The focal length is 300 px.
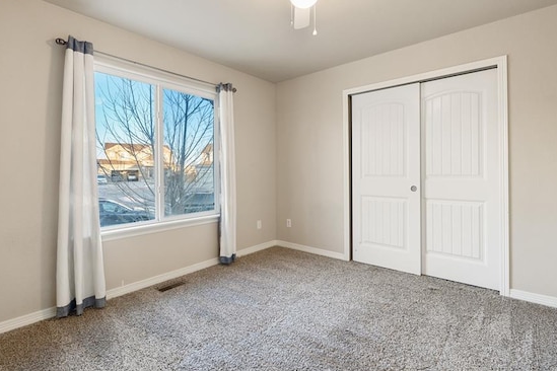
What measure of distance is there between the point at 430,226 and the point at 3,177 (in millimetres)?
3719

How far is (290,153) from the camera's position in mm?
4236

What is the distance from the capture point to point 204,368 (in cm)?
174

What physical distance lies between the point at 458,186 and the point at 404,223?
2.22ft

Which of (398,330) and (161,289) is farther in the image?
(161,289)

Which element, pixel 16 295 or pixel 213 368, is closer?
pixel 213 368

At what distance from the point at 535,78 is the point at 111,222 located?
153 inches

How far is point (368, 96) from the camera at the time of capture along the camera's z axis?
137 inches

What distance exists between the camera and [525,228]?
2.53 metres

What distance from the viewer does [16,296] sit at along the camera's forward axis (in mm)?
2182

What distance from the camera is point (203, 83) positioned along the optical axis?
11.1 feet

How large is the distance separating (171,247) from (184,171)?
84 cm

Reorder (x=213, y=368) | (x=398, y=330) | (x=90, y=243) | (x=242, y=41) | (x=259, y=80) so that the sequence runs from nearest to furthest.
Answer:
1. (x=213, y=368)
2. (x=398, y=330)
3. (x=90, y=243)
4. (x=242, y=41)
5. (x=259, y=80)

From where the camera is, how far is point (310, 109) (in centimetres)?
397

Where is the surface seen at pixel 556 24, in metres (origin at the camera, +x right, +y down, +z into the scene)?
(2.22, -1.29, 2.32)

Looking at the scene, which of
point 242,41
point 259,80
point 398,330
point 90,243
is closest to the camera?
point 398,330

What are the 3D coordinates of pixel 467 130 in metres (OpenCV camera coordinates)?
(1.82, -0.53, 2.83)

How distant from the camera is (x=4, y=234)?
2.11 m

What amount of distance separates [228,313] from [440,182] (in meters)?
2.39

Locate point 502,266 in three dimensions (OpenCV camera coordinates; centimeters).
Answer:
(198, 71, 264)

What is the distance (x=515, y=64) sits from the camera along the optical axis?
2.50 m

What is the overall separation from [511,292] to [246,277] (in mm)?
2438

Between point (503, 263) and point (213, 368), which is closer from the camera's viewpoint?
point (213, 368)
